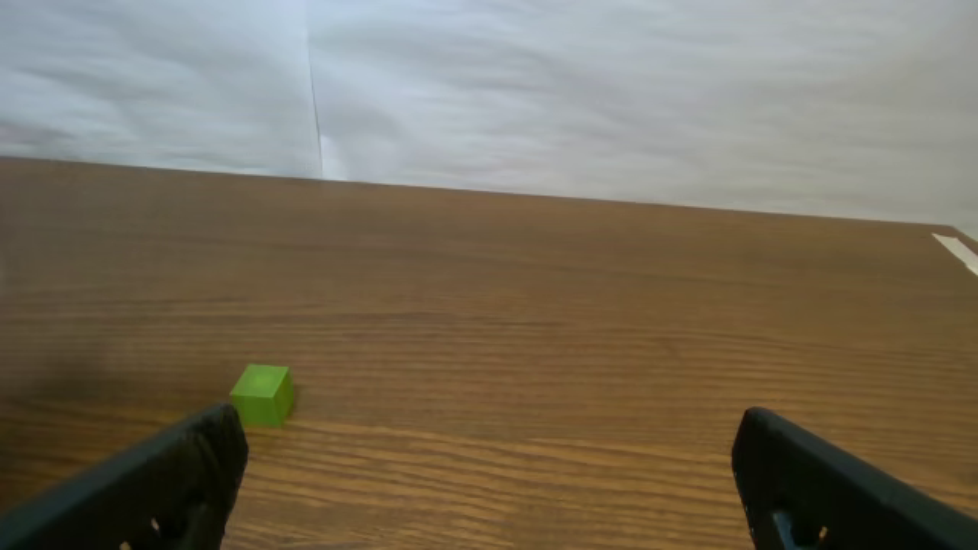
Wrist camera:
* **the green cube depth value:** 300 millimeters
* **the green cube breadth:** 35 millimeters
